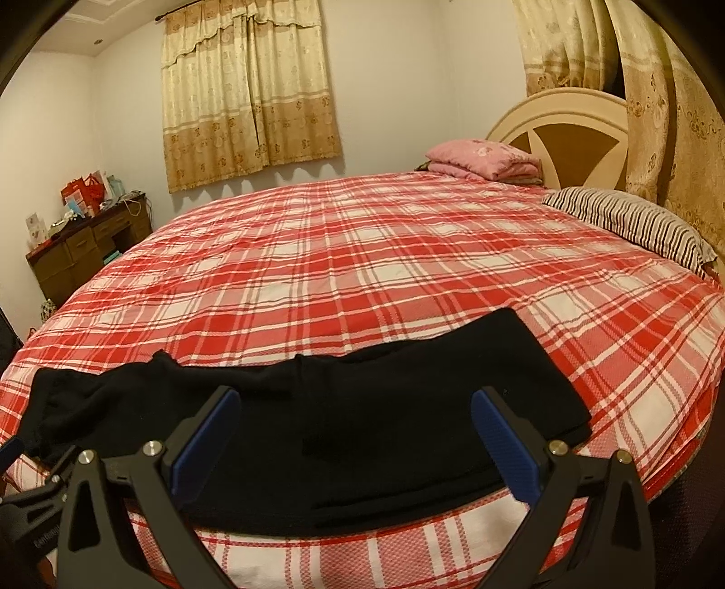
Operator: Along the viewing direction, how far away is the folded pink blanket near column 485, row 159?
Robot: Around 40.0 inches
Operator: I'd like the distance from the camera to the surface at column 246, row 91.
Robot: Around 60.9 inches
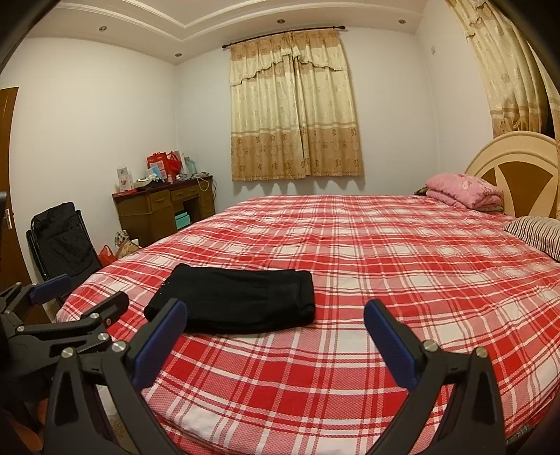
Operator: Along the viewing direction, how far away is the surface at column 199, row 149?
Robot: Around 99.2 inches
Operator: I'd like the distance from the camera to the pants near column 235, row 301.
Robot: Around 13.4 inches
